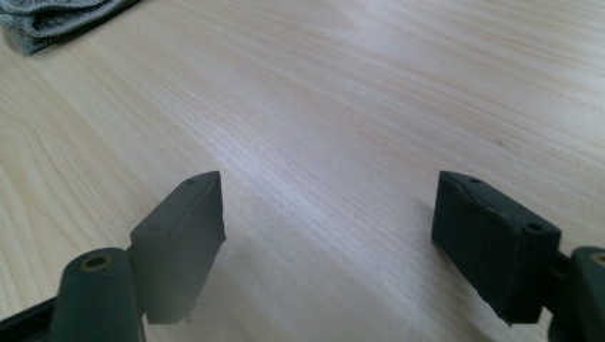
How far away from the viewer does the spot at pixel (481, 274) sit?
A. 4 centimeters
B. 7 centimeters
B
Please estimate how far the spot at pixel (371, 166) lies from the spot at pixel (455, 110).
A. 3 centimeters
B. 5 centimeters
B
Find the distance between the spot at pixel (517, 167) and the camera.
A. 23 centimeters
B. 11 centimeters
B
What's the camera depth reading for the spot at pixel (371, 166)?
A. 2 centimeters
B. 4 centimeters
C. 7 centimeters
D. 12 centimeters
D
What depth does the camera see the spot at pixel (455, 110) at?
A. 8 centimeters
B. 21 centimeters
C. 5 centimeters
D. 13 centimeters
D
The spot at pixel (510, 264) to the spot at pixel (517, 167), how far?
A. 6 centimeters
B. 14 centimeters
A
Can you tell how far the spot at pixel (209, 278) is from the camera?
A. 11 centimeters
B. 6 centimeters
A
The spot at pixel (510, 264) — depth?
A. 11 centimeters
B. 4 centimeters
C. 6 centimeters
C
